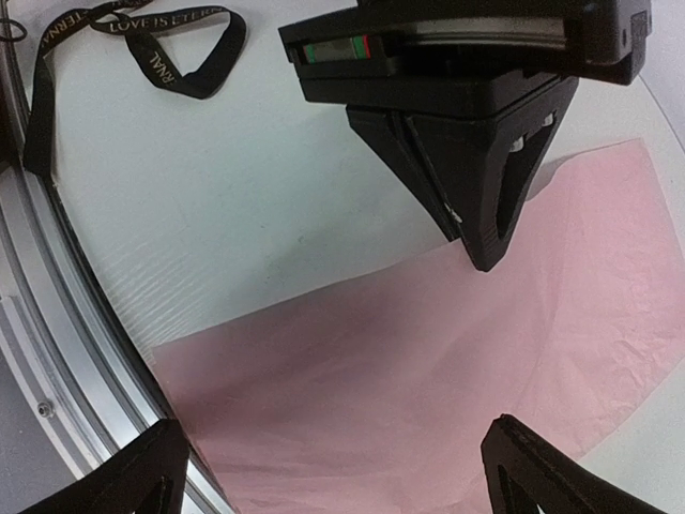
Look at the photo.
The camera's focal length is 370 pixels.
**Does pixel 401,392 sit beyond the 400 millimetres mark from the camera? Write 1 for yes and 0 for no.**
0

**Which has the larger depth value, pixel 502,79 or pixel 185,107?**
Pixel 185,107

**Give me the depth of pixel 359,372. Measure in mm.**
Around 243 millimetres

